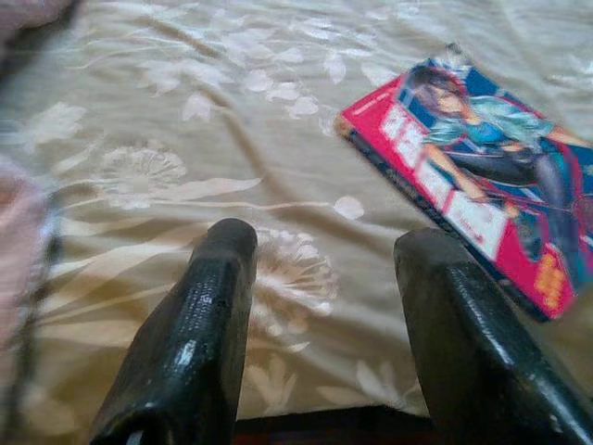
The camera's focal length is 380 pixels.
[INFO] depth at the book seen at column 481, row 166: 0.279m
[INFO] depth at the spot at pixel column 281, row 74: 0.311m
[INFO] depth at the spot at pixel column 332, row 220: 0.253m
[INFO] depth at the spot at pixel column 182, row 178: 0.252m
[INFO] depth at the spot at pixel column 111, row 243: 0.223m
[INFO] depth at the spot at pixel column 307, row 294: 0.231m
